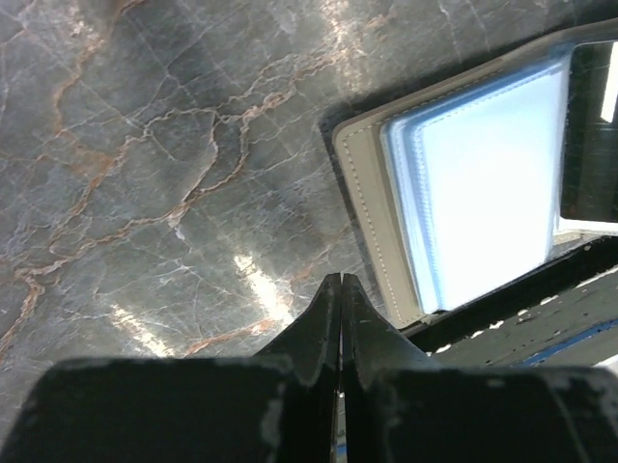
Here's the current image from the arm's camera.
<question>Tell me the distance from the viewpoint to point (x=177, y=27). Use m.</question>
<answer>The camera is 0.105 m from point (x=177, y=27).</answer>
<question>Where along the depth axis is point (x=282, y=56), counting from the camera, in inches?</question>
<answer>Its depth is about 4.5 in.</answer>
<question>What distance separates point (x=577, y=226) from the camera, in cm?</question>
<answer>Roughly 16.5 cm from the viewpoint.</answer>
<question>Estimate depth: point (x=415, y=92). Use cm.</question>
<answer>It's roughly 12.9 cm from the lens.</answer>
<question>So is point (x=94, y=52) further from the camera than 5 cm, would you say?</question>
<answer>yes</answer>
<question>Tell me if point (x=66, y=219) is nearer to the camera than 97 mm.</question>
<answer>no</answer>
